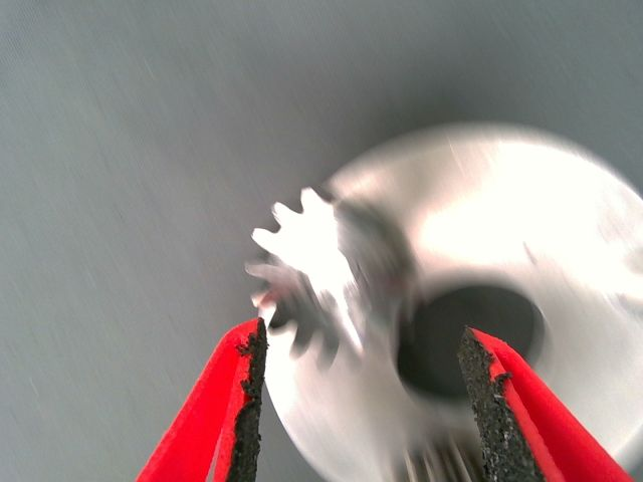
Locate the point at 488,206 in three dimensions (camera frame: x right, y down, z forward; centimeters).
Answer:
(5.0, -1.2, 12.2)

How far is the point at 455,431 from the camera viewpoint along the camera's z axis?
134mm

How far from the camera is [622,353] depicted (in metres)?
0.13

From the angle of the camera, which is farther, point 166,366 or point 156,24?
point 166,366

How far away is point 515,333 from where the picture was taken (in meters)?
0.13

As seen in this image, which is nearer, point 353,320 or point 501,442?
point 501,442

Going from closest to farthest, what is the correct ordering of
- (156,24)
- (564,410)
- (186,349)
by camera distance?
(564,410)
(156,24)
(186,349)

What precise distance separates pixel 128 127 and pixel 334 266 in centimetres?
7.8

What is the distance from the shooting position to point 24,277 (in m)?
0.13

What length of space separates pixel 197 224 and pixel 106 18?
6.6 centimetres

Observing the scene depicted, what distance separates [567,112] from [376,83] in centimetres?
5.9

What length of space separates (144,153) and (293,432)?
0.352 feet

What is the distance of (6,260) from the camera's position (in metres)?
0.13

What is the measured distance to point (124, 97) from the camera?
0.12 m

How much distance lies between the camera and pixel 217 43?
0.12 m

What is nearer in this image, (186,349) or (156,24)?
(156,24)

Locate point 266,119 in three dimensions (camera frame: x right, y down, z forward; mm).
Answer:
(-19, -39, 121)

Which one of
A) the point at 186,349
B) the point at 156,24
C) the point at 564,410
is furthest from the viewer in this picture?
the point at 186,349

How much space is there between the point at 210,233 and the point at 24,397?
96 millimetres

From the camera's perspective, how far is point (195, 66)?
118mm

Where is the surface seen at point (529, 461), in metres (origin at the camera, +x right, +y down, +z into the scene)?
(0.033, 0.036, 0.064)

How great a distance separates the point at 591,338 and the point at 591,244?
0.03 m

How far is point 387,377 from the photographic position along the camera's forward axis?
0.13 m
